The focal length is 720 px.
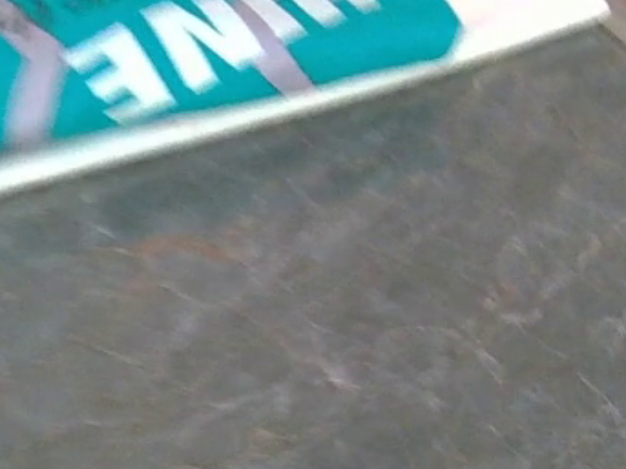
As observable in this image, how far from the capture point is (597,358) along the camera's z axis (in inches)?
8.15

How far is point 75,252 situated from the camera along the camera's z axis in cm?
24.4

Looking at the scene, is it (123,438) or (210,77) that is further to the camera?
(210,77)

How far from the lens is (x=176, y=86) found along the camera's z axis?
250mm

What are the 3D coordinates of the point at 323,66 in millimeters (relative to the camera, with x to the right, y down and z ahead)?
(4, -60, 259)

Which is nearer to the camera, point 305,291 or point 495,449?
point 495,449

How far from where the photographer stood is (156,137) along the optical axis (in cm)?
27.1

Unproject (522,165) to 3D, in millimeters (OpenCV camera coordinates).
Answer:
(75, -25, 257)

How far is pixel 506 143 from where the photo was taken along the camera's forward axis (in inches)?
10.39

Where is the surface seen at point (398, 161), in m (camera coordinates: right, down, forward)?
(0.031, -0.026, 0.262)

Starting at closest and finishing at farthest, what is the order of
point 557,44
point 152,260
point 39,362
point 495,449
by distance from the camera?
point 495,449 → point 39,362 → point 152,260 → point 557,44

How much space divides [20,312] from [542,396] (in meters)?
0.164

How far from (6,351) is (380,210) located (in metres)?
0.130

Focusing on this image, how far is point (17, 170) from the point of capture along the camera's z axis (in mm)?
261

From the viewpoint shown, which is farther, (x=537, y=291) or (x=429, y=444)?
(x=537, y=291)

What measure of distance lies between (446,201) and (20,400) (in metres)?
0.151

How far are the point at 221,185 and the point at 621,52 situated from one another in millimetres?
171

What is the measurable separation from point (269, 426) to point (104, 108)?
12.3 cm

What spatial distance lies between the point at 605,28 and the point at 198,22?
17.0cm

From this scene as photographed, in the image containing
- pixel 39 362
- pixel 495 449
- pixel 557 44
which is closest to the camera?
pixel 495 449

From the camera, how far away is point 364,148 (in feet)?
0.875

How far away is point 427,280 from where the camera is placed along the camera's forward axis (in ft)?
0.748

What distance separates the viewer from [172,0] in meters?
0.259
